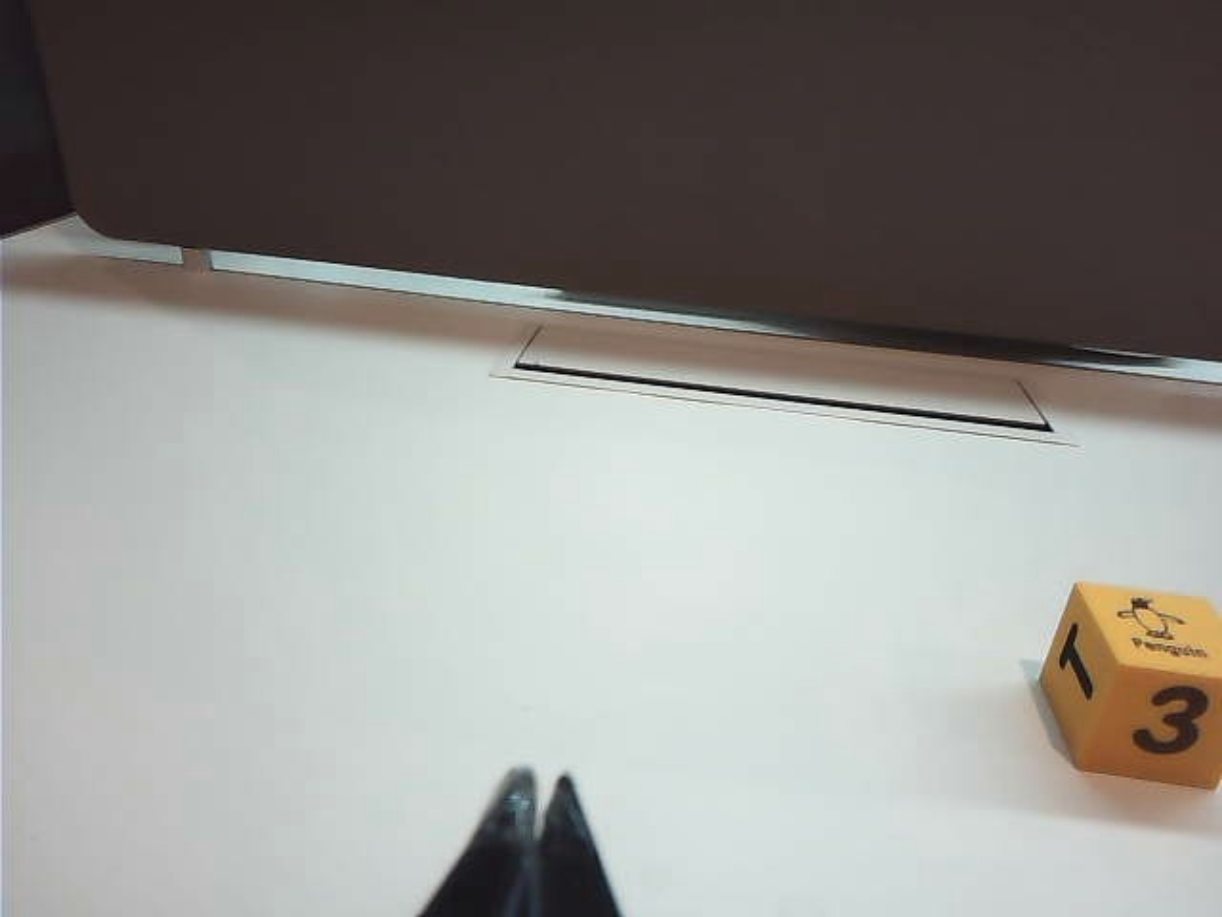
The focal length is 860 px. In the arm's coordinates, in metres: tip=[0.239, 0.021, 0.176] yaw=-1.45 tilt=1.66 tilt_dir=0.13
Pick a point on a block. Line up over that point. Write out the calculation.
Block: pixel (1131, 679)
Spot straight below the gripper: below the picture
Error right in the picture ≈ 0.189 m
Error up in the picture ≈ 0.177 m
Picture right, in the arm's axes = (cos(yaw), sin(yaw)) = (cos(-1.45), sin(-1.45)) = (0.121, -0.993)
Picture up, in the arm's axes = (-sin(yaw), cos(yaw)) = (0.993, 0.121)
Move = error right × picture right + error up × picture up = 0.189 × (0.121, -0.993) + 0.177 × (0.993, 0.121) = (0.199, -0.166) m
New position = tip + move = (0.239, 0.021) + (0.199, -0.166) = (0.438, -0.145) m
Length of the move = √(0.199² + (-0.166)²) = 0.259 m
Lined up before the move (within 0.02 m)? 0.259 ≥ 0.02, so no
